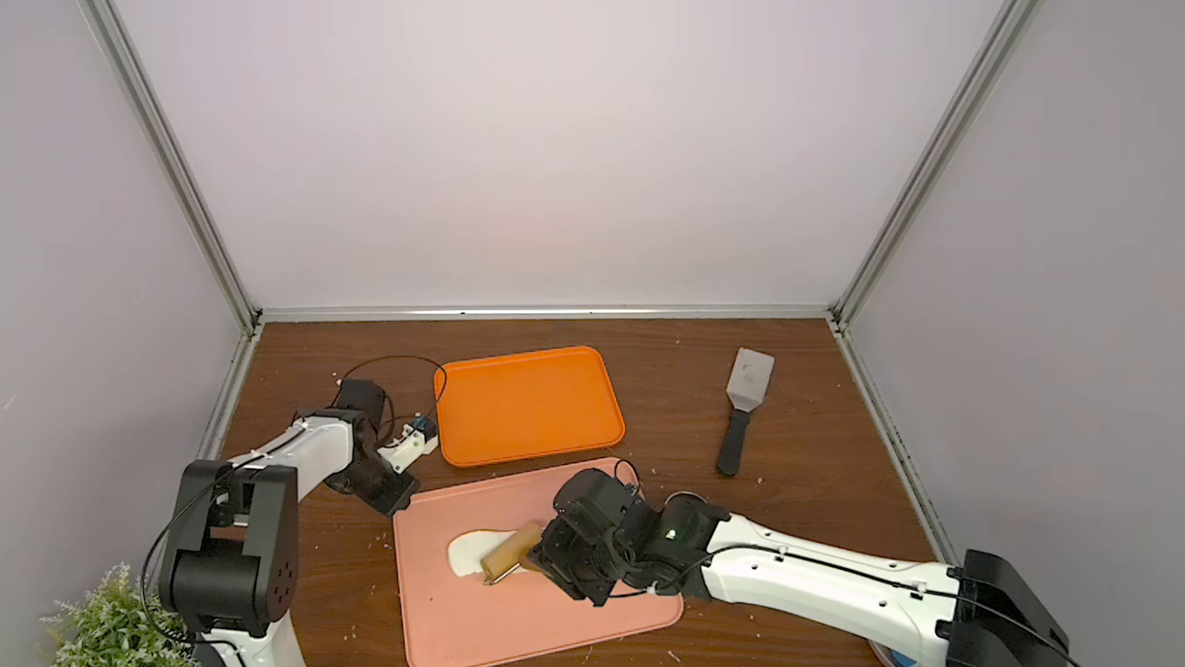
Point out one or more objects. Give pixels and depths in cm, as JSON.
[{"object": "black handled metal spatula", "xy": [747, 382], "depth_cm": 112.4}, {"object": "small green potted plant", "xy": [124, 651], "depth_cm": 66.9}, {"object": "orange plastic tray", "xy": [533, 406], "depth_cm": 112.9}]
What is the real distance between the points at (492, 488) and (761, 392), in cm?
51.7
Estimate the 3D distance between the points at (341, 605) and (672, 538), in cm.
52.4
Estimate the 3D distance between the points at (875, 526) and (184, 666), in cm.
96.3
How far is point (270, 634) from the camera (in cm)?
53.2
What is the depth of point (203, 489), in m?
0.52
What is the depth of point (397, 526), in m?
0.94
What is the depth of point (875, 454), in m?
1.07
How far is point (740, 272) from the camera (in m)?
1.19
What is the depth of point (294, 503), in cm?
53.1
